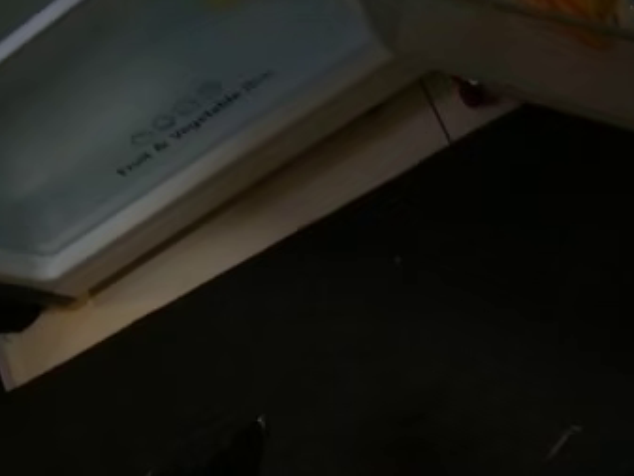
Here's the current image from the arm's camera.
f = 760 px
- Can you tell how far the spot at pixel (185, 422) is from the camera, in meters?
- About 0.732 m from the camera.
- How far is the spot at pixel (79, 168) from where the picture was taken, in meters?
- 0.656 m.
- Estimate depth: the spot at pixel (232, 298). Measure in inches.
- 28.6 in from the camera.
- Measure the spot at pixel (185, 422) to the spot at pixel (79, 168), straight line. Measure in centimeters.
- The distance is about 25.5 cm.
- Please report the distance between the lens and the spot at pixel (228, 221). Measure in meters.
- I'd say 0.741 m.
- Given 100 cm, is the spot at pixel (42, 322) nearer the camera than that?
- Yes
